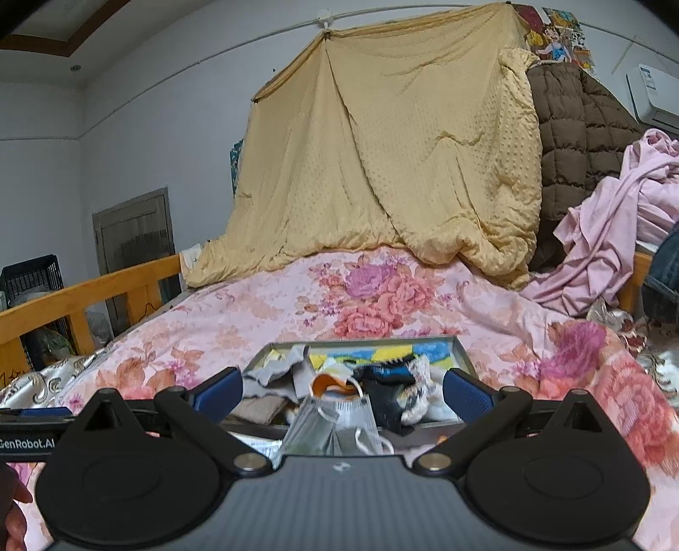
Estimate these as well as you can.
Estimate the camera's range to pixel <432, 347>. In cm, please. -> 54.0
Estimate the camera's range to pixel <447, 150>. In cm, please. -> 95.6
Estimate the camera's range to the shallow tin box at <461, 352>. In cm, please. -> 48.5
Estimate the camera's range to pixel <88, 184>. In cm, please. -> 172.0
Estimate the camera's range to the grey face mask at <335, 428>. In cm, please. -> 28.0
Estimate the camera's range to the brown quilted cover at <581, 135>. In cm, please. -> 54.9
